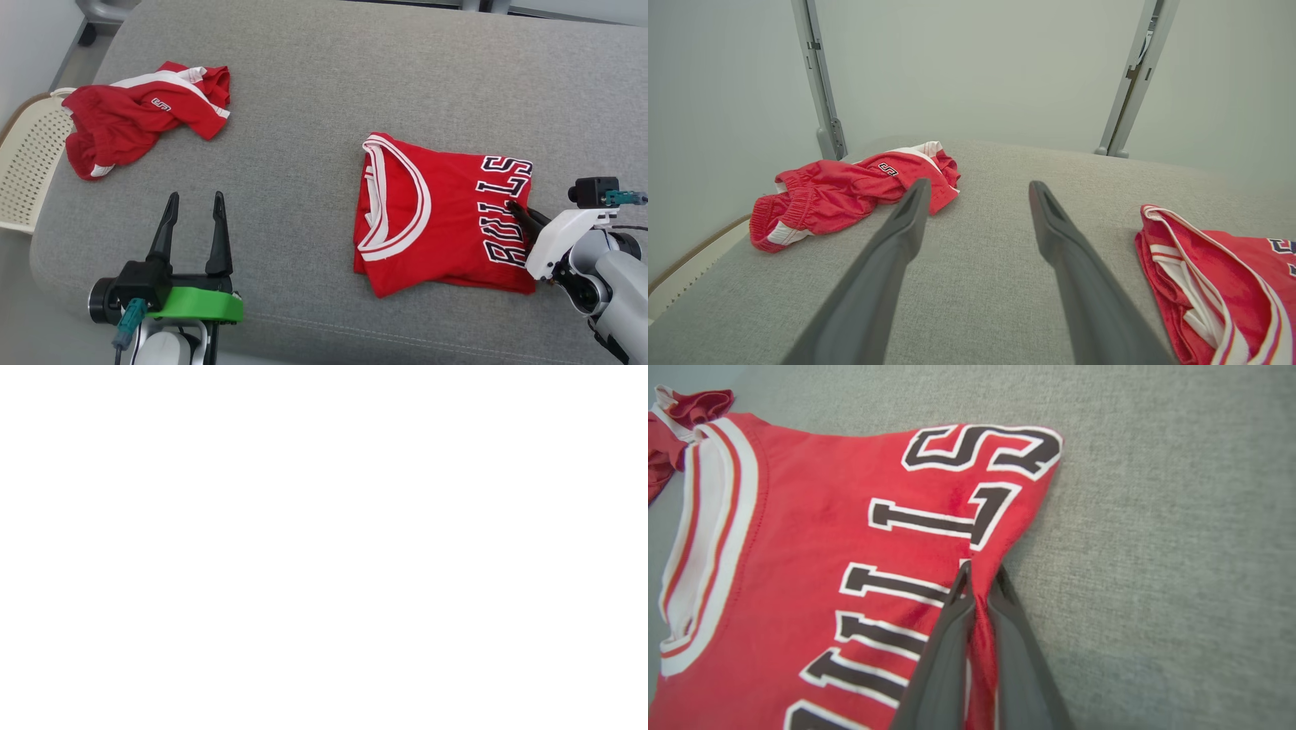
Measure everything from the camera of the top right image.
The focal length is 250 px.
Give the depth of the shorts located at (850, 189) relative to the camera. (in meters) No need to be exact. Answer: It's 0.30 m away.
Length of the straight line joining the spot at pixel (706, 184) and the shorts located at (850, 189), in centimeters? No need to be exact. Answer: They're about 46 cm apart.
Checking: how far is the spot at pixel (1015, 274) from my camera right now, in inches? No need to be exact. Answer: It's roughly 9 in from the lens.
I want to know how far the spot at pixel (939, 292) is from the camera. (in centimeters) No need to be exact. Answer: Estimated at 22 cm.
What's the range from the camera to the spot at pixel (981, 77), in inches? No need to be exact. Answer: 31 in.
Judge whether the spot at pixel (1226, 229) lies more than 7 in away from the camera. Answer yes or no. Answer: yes
